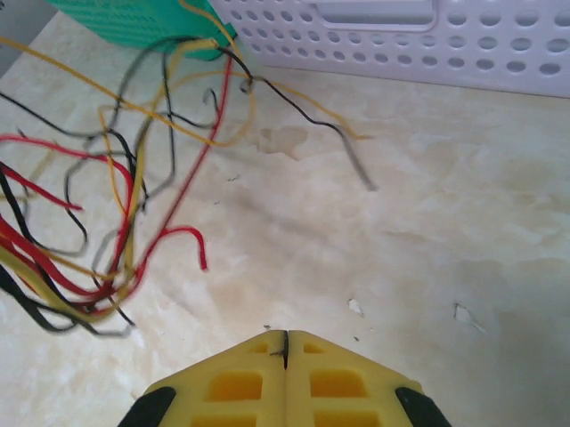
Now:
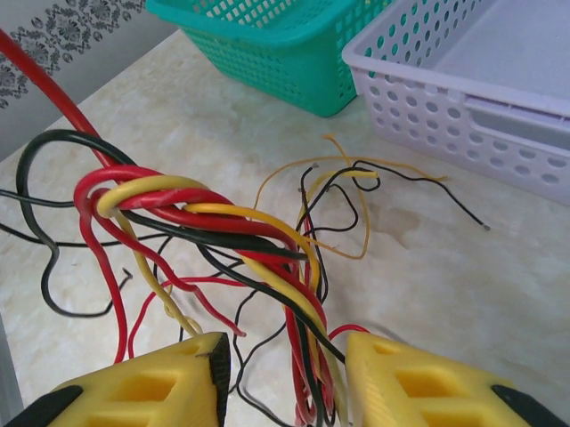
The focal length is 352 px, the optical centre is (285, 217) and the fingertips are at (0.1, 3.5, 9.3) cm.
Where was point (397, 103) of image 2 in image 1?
[259, 22]
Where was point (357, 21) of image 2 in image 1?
out of view
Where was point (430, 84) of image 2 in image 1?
out of view
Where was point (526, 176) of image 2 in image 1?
[387, 63]
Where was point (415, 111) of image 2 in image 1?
[276, 25]
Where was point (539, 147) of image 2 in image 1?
[383, 28]
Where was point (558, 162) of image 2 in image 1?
[404, 39]
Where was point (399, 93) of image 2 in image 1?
[256, 10]
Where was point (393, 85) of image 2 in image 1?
[247, 3]
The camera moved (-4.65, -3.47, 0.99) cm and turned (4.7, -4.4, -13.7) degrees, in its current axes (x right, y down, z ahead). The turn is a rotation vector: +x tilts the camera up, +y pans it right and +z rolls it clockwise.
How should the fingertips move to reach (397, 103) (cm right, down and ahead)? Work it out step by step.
In image 1: (259, 22)
Lens distortion: small
Corrected for the turn = (259, 22) rotated by (-4.7, 4.4, 13.7) degrees = (328, 60)
Parallax in x = 328 - 397 = -69 px
Pixels from centre = 328 - 285 = 43 px
Depth = (focal length * move right - pixels from centre * move ahead) / parallax = (352 * (-4.65) - 43 * 0.99) / (-69) = (-1636.8 - 42.57) / (-69) = -1679.37 / (-69) = 24.3 cm
Right of the camera = (x - centre x) * depth / focal length = (397 - 285) * 24.3 / 352 = 7.7 cm
Down from the camera = (y - centre y) * depth / focal length = (103 - 217) * 24.3 / 352 = -7.9 cm
From the fingertips = (right, down, depth) - fingertips = (7.7, -7.9, 24.3) - (0.1, 3.5, 9.3) = (7.6, -11.4, 15.0) cm
Is that point where the fingertips would close? no
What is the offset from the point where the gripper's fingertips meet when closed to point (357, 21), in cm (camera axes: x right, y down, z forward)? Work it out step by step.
In image 1: out of view, so can't triangulate
Estimated depth ~ 26.0 cm
Right of the camera = (x - centre x) * depth / focal length = (357 - 285) * 26.0 / 352 = 5.3 cm
Down from the camera = (y - centre y) * depth / focal length = (21 - 217) * 26.0 / 352 = -14.5 cm
From the fingertips = (right, down, depth) - fingertips = (5.3, -14.5, 26.0) - (0.1, 3.5, 9.3) = (5.2, -18.0, 16.7) cm
Is that point where the fingertips would close? no
